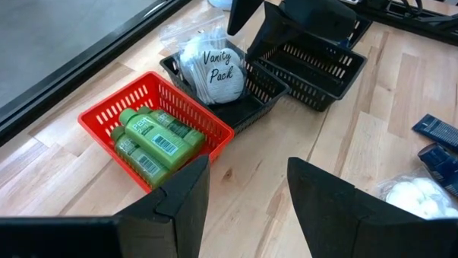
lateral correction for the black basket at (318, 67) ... 0.149 m right.
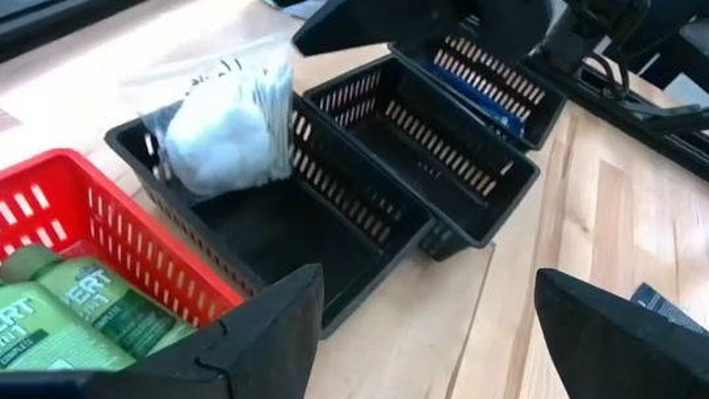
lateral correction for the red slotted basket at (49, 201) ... 0.176 m left.
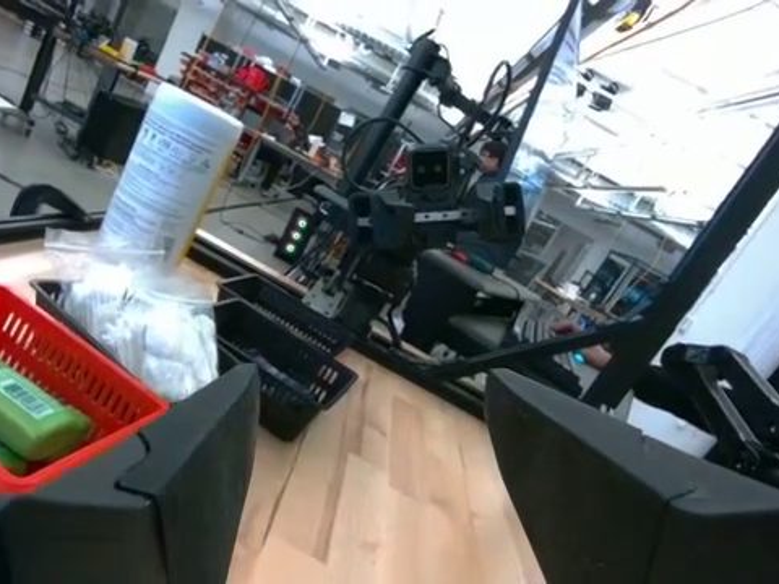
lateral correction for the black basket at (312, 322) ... 0.026 m left.
